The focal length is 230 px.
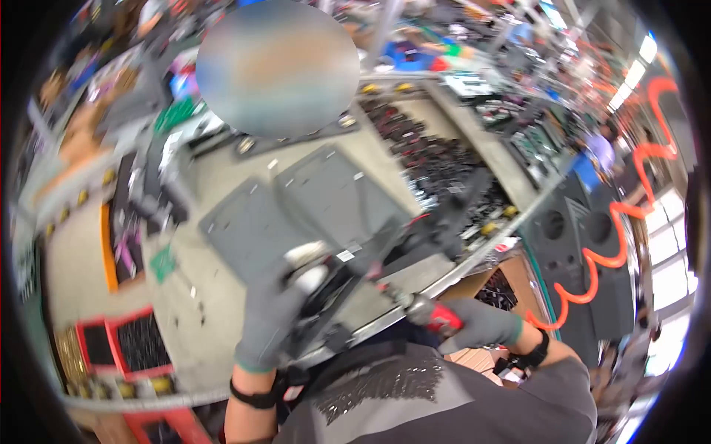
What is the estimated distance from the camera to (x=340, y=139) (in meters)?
0.48

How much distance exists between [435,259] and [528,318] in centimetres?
63.0

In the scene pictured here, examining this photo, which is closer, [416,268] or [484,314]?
[484,314]

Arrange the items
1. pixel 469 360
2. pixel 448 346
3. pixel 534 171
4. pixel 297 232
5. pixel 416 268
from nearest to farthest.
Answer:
1. pixel 448 346
2. pixel 297 232
3. pixel 416 268
4. pixel 469 360
5. pixel 534 171

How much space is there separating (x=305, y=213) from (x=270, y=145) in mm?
185

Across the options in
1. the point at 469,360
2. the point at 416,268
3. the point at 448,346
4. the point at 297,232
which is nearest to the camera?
the point at 448,346

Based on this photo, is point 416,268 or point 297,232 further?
point 416,268

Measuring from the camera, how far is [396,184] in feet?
1.53

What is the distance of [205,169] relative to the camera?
0.40 meters

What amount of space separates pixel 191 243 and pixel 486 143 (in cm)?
84.7

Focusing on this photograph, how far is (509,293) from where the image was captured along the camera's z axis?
0.74 m

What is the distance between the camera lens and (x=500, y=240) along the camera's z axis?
0.52 m

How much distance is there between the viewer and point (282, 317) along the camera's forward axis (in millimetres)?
209

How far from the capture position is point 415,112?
27.13 inches

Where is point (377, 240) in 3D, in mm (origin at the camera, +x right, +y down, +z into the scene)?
(31, 27, 312)

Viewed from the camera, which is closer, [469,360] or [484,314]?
[484,314]

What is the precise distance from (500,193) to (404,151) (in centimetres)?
37.0

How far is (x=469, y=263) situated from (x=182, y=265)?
0.58 meters

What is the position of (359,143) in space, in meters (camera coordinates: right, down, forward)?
(0.008, -0.175, 0.492)

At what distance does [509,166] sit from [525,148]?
0.460 feet

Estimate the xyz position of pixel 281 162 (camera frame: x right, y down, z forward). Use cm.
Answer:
(-14.7, -11.7, 42.7)

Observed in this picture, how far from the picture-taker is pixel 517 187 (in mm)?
607

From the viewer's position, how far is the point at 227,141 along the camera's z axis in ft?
1.34
